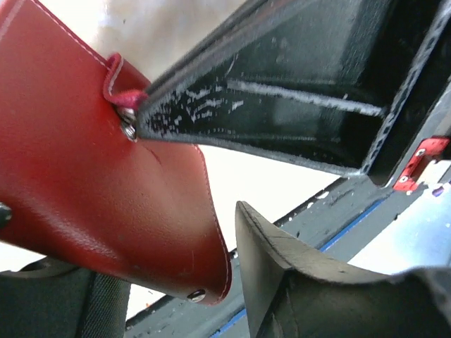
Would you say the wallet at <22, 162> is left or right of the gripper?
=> I'm going with left.
